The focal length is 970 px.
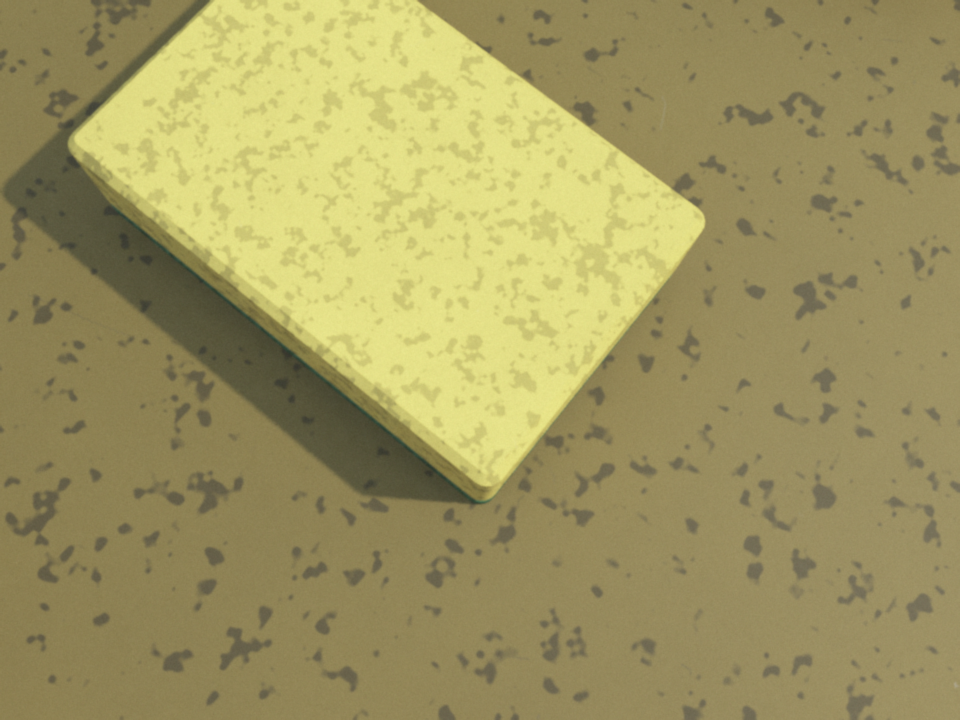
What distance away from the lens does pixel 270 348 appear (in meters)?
0.220

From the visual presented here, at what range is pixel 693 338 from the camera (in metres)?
0.225

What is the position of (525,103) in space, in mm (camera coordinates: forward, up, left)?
(201, 53, -9)

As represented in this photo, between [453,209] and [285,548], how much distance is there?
8.0cm

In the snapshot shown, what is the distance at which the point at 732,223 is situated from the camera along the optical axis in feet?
0.763

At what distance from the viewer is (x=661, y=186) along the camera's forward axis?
7.79 inches

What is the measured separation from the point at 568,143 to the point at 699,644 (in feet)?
0.358

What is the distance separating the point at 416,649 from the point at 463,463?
4.8cm

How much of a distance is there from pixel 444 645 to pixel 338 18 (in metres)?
0.134

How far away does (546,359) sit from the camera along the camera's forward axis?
18.7cm

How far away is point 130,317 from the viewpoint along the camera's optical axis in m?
0.220

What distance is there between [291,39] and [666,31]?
0.320ft

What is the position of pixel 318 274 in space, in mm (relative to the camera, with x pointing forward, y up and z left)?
(190, 17, 32)

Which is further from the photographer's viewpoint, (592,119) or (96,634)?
(592,119)

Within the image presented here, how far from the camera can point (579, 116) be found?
0.238 metres

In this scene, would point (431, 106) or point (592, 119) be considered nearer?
point (431, 106)

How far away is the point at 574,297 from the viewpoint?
191mm

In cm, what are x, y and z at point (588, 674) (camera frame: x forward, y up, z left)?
(20.4, -6.6, -2.3)

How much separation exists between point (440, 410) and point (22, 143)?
12.6cm

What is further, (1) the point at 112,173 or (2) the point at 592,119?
(2) the point at 592,119

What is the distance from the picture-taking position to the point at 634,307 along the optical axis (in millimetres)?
192
